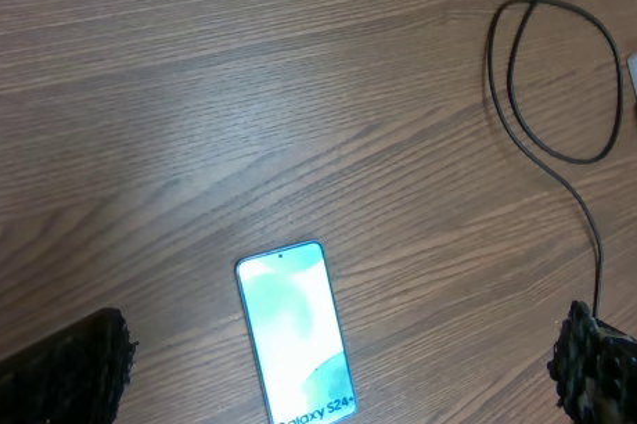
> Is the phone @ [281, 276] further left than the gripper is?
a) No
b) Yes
b) Yes
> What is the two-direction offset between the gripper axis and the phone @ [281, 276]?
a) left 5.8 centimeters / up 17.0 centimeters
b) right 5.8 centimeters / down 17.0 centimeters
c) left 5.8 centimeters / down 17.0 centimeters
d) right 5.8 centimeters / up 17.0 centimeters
c) left 5.8 centimeters / down 17.0 centimeters
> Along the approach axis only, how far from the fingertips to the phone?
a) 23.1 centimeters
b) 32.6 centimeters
a) 23.1 centimeters
